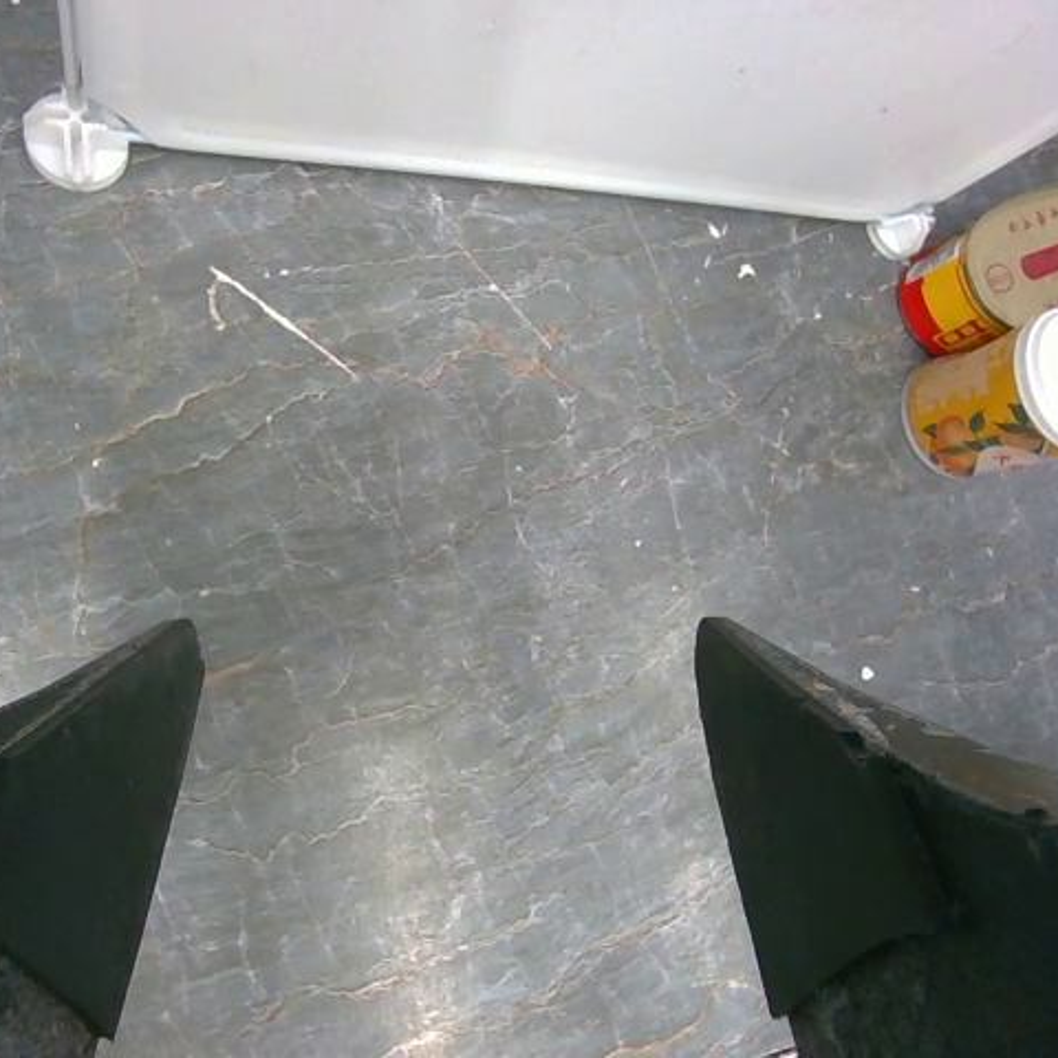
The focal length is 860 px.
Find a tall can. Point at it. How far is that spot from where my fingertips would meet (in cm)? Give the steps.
Where the fingertips would meet: pixel (442, 639), depth ≈ 14.9 cm
Tall can: pixel (1043, 391), depth ≈ 37.5 cm
Forward = object depth - fingertip depth = 37.5 - 14.9 = 22.6 cm
Right of the fingertips ≈ 26.1 cm
Down from the fingertips ≈ -7.9 cm
Straight-line distance = sqrt(forward^2 + right^2 + down^2) = sqrt(22.6^2 + 26.1^2 + (-7.9)^2) = 35.4 cm
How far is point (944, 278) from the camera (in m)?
0.428
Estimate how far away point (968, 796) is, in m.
0.073
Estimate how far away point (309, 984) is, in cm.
29.7
